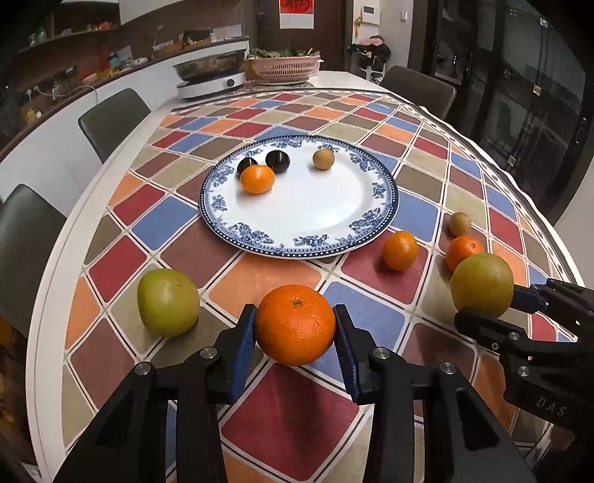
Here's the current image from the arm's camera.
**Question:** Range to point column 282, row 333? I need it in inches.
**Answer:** That's 3.7 inches.

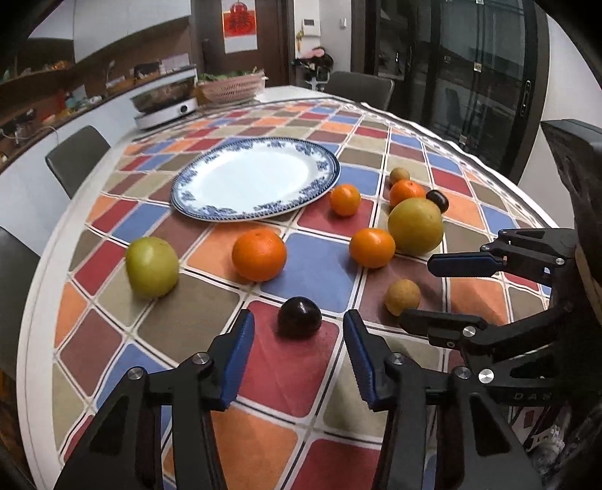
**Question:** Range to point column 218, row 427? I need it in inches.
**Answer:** That's 4.1 inches.

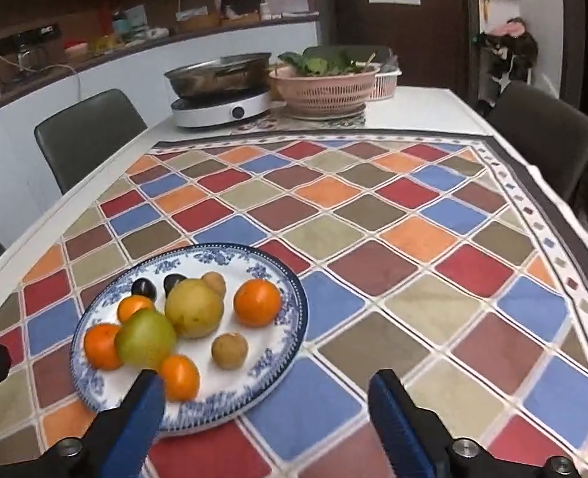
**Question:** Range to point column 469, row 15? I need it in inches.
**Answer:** That's 67.1 inches.

